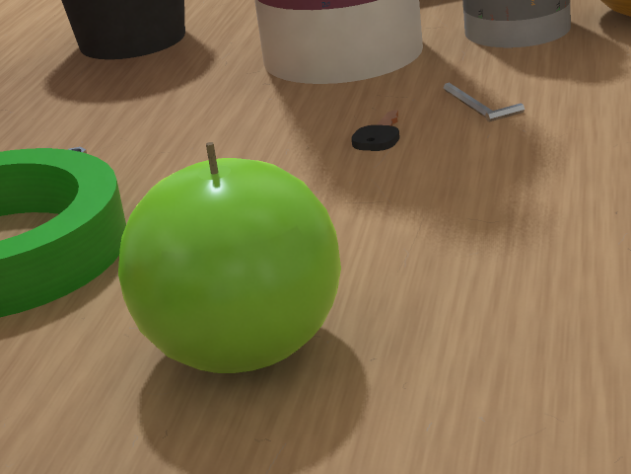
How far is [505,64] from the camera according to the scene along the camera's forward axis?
2.126 feet

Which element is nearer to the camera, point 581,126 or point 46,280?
point 46,280

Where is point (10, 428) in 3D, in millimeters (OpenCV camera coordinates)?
(-100, 63, 412)

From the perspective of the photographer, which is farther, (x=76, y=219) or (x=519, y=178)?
(x=519, y=178)

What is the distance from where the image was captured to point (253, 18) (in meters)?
0.766

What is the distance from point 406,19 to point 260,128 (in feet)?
0.347

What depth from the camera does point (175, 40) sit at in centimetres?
73.8

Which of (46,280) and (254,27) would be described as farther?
(254,27)

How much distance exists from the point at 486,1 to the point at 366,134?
5.17 inches

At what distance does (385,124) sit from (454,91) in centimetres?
4.7

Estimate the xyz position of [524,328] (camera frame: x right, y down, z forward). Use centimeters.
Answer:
(7.1, 3.1, 42.8)

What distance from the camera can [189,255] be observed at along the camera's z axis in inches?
15.18

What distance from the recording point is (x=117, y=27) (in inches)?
28.15

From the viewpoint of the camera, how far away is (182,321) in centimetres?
39.1

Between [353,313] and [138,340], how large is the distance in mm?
78

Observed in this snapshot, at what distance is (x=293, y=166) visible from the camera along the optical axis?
22.34 inches

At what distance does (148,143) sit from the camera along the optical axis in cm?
61.1
